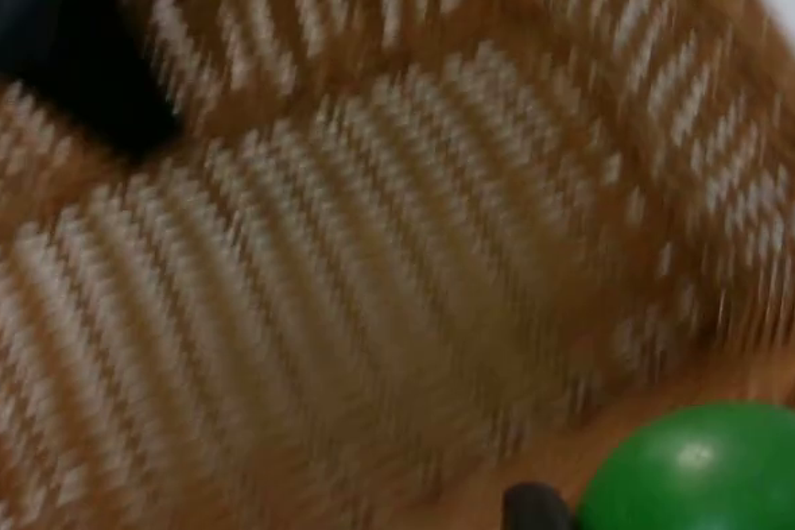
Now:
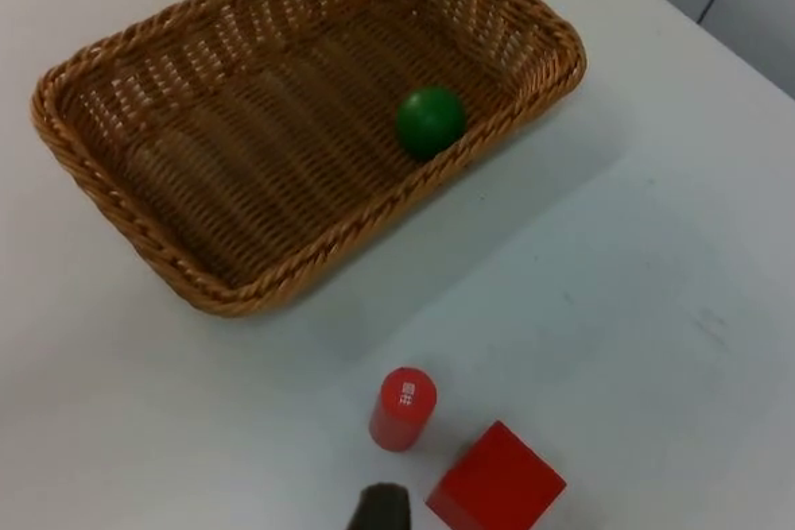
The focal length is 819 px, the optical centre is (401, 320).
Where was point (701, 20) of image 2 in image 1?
out of view
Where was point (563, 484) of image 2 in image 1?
out of view
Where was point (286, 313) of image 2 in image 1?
out of view
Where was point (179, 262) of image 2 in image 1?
out of view
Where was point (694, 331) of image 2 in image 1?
out of view
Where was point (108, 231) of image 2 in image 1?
out of view
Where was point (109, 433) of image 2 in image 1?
out of view
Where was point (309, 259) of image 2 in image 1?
out of view
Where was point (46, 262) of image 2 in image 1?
out of view
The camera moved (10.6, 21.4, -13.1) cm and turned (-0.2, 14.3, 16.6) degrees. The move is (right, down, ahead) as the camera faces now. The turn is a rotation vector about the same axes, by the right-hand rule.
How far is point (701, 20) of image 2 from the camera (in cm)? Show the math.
Same point in image 1: out of view, so can't triangulate
Depth ≈ 66.5 cm
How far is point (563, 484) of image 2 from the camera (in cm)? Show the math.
Same point in image 1: out of view, so can't triangulate
Depth ≈ 41.7 cm
